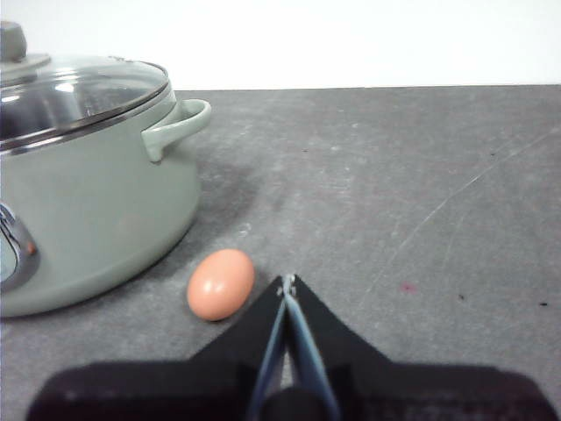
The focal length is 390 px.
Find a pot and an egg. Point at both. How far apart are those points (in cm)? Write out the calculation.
Pot: pixel (88, 220), depth ≈ 26.7 cm
Egg: pixel (221, 282), depth ≈ 27.6 cm
Gap across the image ≈ 9.8 cm
Depth gap = 27.6 − 26.7 = 0.9 cm
Straight-line distance = √(gap across the image² + depth gap²) = √(9.8² + 0.9²) = 9.8 cm
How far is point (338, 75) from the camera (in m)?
0.756
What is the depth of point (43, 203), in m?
0.247
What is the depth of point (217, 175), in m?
0.486
